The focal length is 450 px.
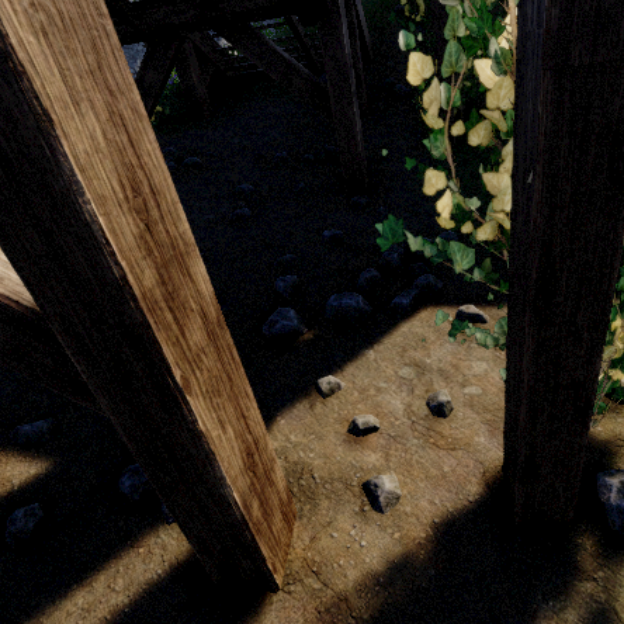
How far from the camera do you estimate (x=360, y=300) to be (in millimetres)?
3607

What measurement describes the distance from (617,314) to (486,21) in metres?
1.48

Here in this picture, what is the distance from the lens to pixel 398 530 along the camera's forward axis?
2.15 m

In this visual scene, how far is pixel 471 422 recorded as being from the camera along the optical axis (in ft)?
8.52

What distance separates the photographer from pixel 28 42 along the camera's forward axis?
94 centimetres

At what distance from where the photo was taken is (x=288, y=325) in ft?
11.4

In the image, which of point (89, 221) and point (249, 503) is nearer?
point (89, 221)

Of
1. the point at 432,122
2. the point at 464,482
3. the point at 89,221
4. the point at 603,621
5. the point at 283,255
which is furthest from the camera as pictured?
the point at 283,255

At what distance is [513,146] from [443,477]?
170 cm

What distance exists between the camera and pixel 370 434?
2.65 m

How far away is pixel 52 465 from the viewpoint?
110 inches

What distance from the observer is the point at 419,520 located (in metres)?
2.17

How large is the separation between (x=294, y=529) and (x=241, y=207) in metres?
4.27

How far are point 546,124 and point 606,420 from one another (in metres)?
2.05

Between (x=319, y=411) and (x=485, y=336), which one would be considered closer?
(x=485, y=336)

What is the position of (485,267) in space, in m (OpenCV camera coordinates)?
(0.75, -0.19, 1.85)

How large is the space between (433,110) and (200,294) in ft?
3.22

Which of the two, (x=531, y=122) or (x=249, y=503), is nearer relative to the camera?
(x=531, y=122)

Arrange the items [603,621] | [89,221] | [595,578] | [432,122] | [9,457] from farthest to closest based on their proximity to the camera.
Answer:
[9,457] > [595,578] > [603,621] > [432,122] > [89,221]

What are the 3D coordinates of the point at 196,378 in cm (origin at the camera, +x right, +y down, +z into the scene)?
(-35, 21, 147)

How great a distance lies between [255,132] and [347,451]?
672cm

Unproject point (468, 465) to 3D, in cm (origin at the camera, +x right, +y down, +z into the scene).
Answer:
(85, 82, 236)

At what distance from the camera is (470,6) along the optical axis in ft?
4.15
